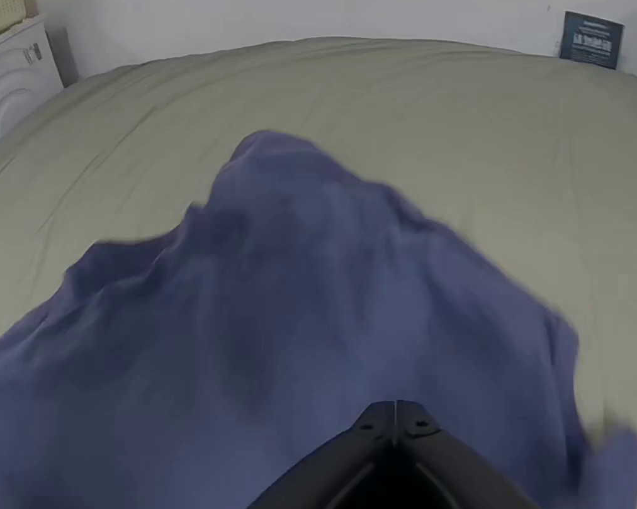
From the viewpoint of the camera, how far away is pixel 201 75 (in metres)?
0.746

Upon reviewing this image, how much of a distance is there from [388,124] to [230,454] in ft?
1.285

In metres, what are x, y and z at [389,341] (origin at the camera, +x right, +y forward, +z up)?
(0.043, 0.215, -0.055)

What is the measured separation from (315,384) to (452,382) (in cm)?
8.1

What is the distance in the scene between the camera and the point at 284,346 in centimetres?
22.6

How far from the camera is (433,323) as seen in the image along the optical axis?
0.217 metres

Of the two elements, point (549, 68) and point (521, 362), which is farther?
point (549, 68)

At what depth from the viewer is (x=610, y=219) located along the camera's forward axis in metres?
0.257

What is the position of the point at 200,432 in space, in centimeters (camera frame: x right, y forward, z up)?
(-7.4, 19.2, -10.4)

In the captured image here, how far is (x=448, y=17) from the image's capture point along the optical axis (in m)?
0.784

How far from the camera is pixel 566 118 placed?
0.398 m

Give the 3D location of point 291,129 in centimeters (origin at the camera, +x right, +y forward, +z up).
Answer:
(-3.9, 45.1, 16.2)

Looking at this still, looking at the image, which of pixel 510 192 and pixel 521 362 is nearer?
pixel 521 362

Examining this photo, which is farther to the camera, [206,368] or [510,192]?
[510,192]

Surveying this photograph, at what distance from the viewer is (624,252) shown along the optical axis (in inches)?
9.01

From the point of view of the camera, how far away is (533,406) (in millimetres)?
168

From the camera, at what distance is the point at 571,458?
0.142m

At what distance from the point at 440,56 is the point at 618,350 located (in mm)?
675

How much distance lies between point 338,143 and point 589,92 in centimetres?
48.2

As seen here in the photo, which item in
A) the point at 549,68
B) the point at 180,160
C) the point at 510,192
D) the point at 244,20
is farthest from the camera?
the point at 244,20

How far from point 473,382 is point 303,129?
367 mm

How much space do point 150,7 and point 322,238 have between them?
1293 mm

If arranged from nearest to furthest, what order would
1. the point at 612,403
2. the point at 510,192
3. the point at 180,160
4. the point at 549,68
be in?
the point at 612,403 → the point at 510,192 → the point at 180,160 → the point at 549,68
